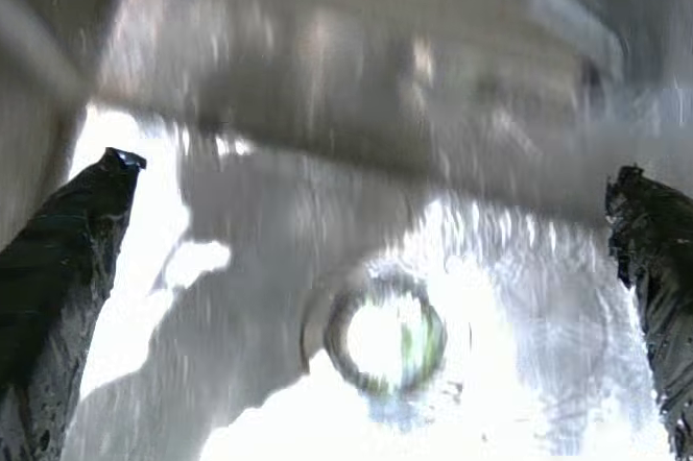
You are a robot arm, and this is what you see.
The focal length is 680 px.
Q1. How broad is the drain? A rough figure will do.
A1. 8cm

